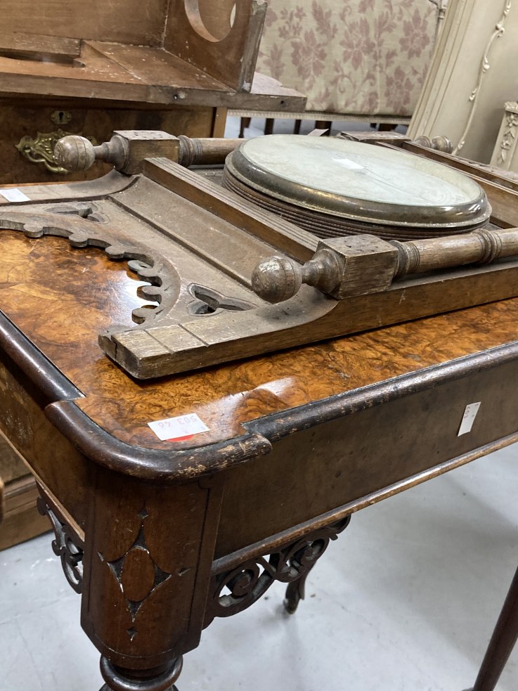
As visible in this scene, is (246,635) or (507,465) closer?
(246,635)

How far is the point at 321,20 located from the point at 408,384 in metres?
2.48

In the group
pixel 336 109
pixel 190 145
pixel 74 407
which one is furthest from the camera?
pixel 336 109

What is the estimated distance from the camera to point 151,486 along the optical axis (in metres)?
0.58

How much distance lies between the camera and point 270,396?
2.20 feet

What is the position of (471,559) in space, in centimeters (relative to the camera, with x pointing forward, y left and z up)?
(193, -53, -53)

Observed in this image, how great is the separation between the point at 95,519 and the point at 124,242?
363mm

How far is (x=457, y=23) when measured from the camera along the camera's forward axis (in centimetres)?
187

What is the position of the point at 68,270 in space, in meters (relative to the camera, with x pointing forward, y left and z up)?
(0.83, 0.20, 0.08)

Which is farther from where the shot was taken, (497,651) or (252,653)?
(252,653)

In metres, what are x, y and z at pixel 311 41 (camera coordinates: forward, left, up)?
(2.88, -0.19, 1.09)

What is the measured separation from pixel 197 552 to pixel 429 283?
1.27ft

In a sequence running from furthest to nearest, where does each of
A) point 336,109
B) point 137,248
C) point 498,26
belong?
point 336,109, point 498,26, point 137,248

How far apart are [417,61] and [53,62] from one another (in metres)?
2.09

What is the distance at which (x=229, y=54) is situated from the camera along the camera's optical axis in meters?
1.59

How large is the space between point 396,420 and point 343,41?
97.9 inches

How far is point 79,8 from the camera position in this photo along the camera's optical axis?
1679 mm

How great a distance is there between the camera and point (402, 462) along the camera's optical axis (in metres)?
0.82

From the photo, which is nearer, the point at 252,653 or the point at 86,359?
the point at 86,359

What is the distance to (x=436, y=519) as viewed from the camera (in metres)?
2.06

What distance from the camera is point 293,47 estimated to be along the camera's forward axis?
2844 mm

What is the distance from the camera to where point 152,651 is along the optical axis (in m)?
0.66

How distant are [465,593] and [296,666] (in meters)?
0.48
